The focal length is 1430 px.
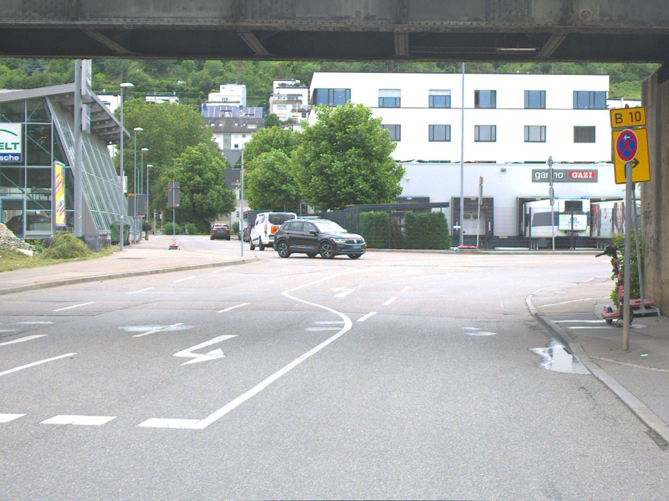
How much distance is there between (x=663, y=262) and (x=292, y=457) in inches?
637

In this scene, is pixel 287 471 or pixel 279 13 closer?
pixel 287 471

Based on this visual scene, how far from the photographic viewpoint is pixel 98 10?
2153 cm

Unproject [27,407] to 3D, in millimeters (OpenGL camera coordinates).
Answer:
(-2659, -1354, -12473)

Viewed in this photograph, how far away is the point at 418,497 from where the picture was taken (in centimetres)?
847

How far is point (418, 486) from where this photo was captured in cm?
882

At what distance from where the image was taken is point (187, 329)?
2219cm

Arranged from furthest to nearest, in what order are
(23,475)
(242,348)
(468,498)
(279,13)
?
(279,13) → (242,348) → (23,475) → (468,498)

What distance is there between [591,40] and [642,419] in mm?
13994

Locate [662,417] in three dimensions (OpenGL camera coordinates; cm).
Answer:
(280, -142, -1217)

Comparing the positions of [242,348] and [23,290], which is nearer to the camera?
[242,348]

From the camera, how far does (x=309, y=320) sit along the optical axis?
80.5 feet

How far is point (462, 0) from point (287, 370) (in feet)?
25.5

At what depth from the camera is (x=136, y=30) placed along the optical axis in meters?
21.7

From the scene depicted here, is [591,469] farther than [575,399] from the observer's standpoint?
No

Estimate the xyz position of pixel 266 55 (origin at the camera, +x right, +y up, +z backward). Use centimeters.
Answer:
(-120, 343, -2531)

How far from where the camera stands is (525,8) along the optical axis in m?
21.1

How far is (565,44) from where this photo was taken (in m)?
22.5

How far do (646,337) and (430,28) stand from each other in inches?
216

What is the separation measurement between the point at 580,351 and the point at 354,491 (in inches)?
431

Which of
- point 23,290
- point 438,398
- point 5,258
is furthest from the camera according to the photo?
point 5,258

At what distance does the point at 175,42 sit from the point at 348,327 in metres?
6.36

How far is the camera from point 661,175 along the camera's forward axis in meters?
23.6
